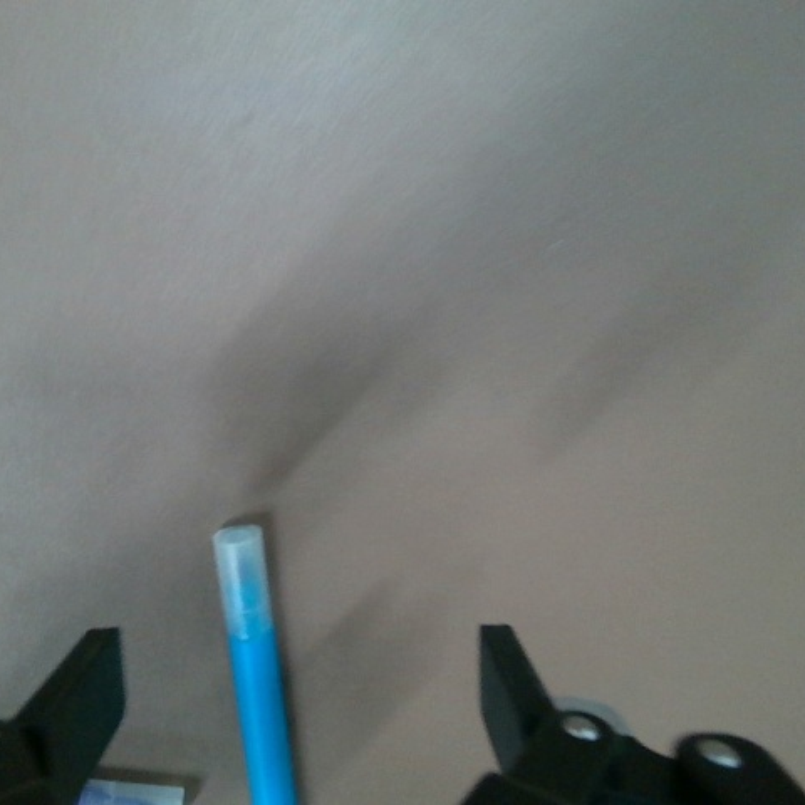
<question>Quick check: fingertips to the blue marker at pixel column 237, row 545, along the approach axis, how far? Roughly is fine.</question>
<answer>4 cm.</answer>
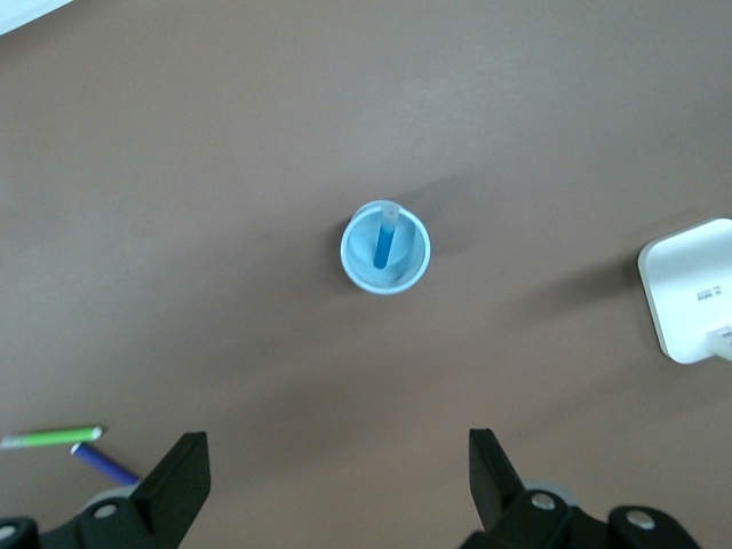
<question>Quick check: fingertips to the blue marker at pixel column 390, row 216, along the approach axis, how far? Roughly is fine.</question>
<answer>29 cm.</answer>
